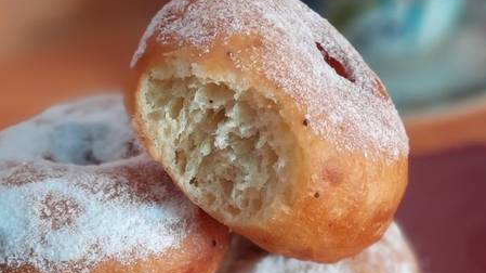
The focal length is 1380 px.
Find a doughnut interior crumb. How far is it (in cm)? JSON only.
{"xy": [218, 141], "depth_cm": 39.0}
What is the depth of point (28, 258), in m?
0.400
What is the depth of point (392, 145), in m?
0.404
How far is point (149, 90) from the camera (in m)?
0.393
